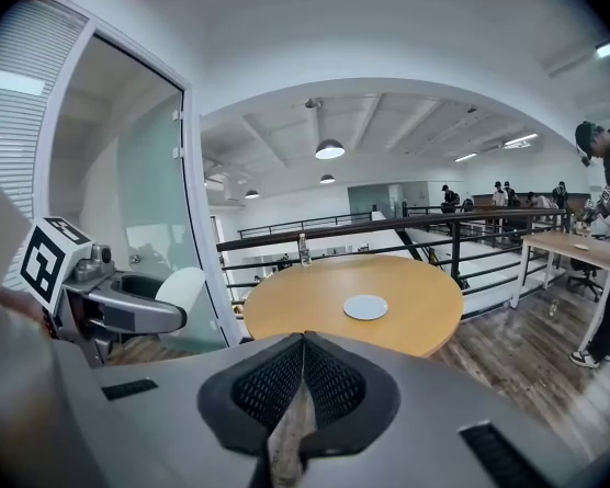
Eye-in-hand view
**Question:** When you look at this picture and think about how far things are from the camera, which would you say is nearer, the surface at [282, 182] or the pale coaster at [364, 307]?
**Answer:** the pale coaster at [364, 307]

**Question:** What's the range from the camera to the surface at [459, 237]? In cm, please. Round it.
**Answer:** 111 cm

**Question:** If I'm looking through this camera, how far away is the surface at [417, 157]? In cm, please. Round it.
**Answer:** 582 cm

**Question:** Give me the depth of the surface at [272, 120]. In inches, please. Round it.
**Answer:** 138 in

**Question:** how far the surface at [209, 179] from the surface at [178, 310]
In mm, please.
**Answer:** 4736 mm

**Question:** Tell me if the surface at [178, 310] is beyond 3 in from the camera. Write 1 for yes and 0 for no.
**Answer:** 1

